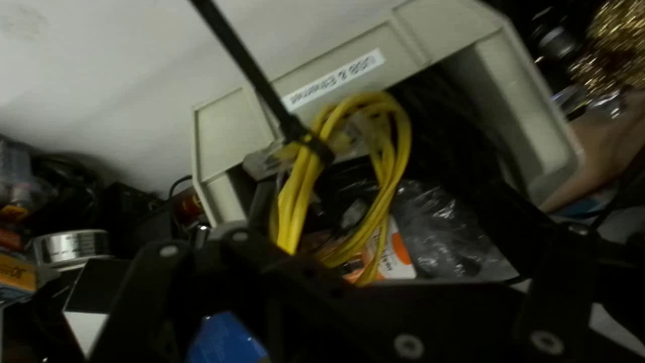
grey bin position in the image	column 227, row 131
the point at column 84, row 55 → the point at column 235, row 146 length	11 cm
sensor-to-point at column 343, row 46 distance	26 cm
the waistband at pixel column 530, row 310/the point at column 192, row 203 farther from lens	no waistband visible
